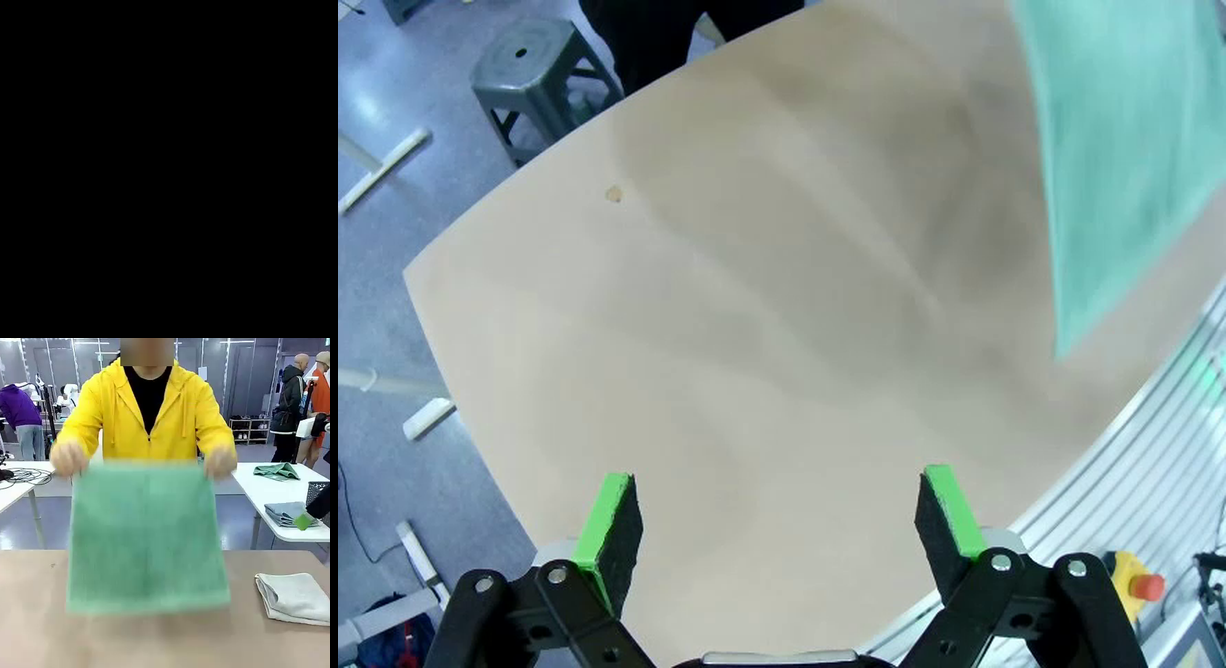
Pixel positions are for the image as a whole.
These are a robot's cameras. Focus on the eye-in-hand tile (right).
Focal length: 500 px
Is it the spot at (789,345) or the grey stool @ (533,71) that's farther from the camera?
the grey stool @ (533,71)
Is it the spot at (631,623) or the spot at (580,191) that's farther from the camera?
the spot at (580,191)
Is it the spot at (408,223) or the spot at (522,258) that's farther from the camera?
the spot at (408,223)
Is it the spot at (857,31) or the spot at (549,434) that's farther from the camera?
the spot at (857,31)
